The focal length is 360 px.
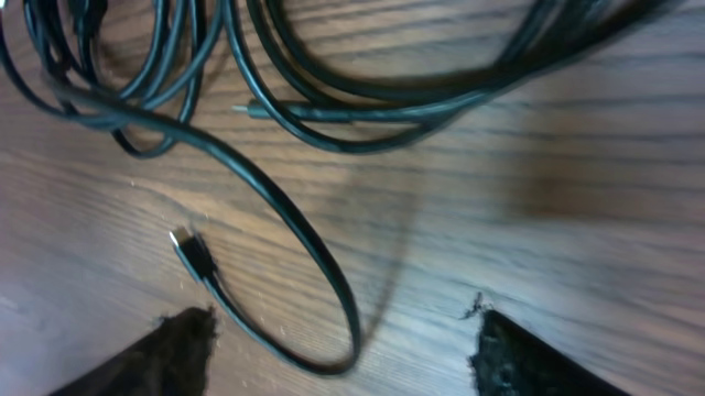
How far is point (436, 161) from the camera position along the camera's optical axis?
121mm

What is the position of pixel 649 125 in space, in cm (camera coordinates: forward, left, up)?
(9.3, -7.9, 1.8)

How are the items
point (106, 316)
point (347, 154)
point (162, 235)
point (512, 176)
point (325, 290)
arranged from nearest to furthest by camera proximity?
point (512, 176), point (347, 154), point (325, 290), point (162, 235), point (106, 316)

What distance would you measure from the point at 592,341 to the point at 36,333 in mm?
451

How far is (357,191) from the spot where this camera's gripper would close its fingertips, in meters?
0.057

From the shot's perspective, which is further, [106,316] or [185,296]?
[106,316]

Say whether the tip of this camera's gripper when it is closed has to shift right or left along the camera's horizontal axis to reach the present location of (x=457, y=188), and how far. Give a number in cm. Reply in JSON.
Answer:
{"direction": "right", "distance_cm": 3.7}

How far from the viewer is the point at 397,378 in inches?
6.30

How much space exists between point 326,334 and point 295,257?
0.041 m

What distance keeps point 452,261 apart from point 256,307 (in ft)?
0.357

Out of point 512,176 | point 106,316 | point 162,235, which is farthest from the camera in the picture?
point 106,316

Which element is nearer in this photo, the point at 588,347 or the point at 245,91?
the point at 588,347

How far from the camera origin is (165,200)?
0.191 m

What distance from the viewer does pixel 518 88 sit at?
0.340ft

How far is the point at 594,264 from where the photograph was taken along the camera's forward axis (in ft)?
0.360

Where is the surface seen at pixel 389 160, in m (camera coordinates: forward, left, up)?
(0.128, -0.014, 0.013)

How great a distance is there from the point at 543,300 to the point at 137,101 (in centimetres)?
19.2

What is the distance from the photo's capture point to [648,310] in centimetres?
10.7

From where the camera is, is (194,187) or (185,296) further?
(185,296)

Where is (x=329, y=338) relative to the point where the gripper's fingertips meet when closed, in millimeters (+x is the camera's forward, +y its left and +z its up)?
(75, 9, -33)

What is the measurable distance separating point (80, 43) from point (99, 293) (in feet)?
0.580

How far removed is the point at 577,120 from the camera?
0.100 metres

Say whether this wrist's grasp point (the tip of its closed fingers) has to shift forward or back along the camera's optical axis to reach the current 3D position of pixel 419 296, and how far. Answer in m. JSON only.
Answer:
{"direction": "forward", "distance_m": 0.046}

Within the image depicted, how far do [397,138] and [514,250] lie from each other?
2.15 inches

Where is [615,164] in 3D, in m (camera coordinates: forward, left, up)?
(0.099, -0.075, 0.009)

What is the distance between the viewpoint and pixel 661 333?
10.8 cm

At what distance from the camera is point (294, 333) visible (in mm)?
180
